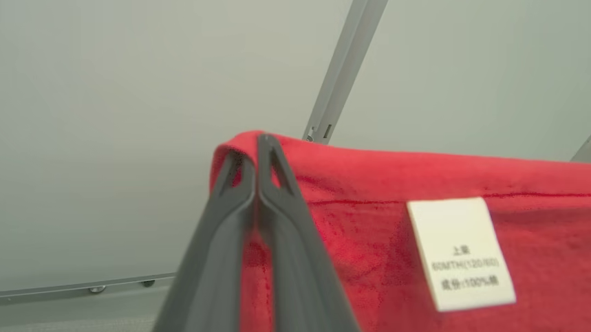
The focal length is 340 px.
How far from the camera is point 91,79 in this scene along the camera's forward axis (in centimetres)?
37.1

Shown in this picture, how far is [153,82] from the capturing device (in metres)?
0.405

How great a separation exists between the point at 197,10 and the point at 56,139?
0.255 metres

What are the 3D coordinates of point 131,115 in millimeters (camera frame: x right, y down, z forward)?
(-219, -67, 423)

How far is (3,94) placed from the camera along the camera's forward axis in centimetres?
34.3

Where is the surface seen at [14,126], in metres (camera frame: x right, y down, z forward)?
(-0.353, -0.047, 0.372)

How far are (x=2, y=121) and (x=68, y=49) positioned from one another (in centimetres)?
13.5

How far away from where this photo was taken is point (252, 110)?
0.492m

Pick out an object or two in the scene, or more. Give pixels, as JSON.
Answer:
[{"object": "garment", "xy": [583, 276]}, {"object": "white care label", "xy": [461, 253]}]

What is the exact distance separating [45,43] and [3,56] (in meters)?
0.050

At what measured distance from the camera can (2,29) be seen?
295mm

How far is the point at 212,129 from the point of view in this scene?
1.599 ft

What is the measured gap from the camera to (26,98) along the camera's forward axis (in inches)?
14.01

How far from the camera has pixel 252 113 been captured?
0.495 meters

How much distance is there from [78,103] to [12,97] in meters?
0.074
